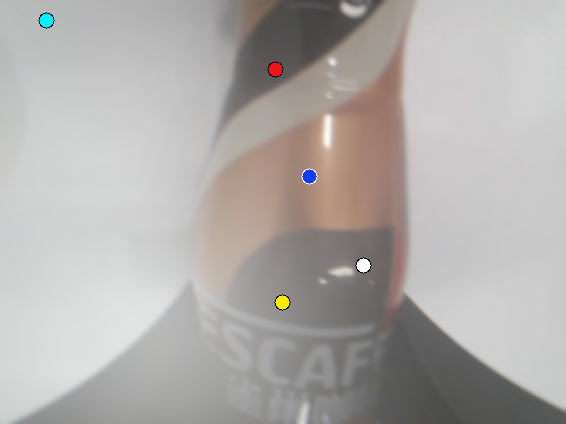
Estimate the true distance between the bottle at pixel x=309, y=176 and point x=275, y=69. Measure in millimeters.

21

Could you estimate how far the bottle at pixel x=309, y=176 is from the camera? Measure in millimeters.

78

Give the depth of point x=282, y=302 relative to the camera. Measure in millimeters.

79

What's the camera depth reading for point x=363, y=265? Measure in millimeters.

81

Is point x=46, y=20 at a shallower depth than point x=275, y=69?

no

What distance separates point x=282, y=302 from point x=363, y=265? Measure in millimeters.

17

